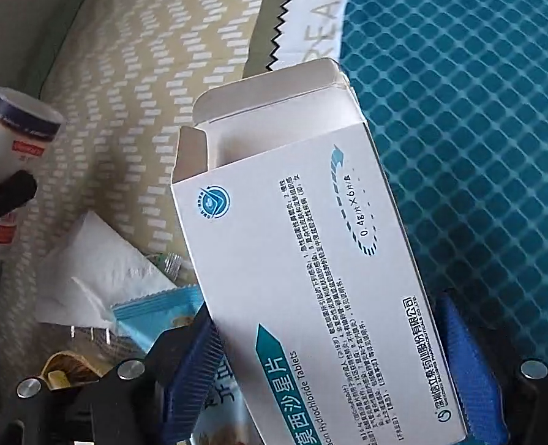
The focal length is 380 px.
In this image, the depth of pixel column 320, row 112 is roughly 0.13 metres.
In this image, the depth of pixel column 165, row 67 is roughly 0.26 metres.
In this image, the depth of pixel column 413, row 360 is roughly 0.09 metres.
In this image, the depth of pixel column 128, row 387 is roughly 0.07 metres.
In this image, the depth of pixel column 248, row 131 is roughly 0.13 metres.
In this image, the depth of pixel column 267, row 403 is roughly 0.10 metres.
